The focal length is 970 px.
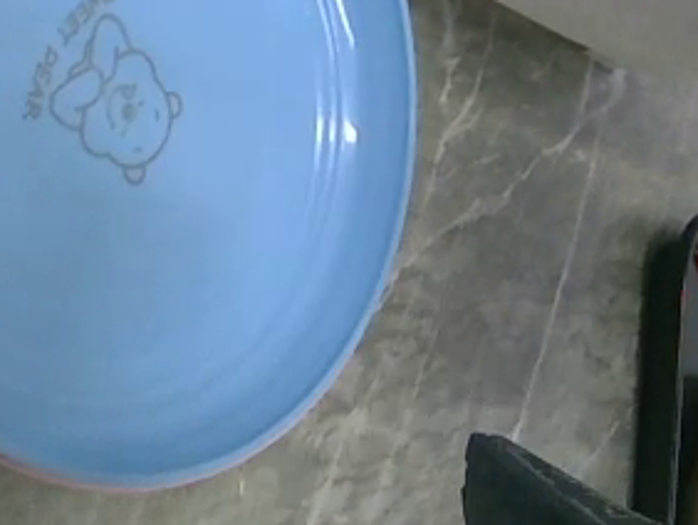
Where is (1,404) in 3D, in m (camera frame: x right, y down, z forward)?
(-0.080, 0.033, 0.214)

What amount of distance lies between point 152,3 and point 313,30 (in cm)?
6.1

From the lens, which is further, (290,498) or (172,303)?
(290,498)

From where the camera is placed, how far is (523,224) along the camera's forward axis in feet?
1.419

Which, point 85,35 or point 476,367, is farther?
point 476,367

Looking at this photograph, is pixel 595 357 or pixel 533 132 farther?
pixel 595 357

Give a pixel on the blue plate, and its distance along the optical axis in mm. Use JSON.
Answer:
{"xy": [90, 107], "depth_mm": 247}

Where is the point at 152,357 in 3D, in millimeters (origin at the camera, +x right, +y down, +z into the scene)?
(-54, 26, 259)

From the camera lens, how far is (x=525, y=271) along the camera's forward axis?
43.4 cm

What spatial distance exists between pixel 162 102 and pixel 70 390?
8.3 cm

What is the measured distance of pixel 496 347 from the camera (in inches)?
16.35

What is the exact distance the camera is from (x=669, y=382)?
0.498 metres

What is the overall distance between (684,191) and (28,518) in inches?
16.70

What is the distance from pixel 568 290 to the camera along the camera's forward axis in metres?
0.460

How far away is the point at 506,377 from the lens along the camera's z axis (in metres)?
0.422

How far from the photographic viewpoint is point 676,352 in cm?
49.7

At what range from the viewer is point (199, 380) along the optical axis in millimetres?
269

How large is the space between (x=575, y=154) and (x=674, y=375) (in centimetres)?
12.2
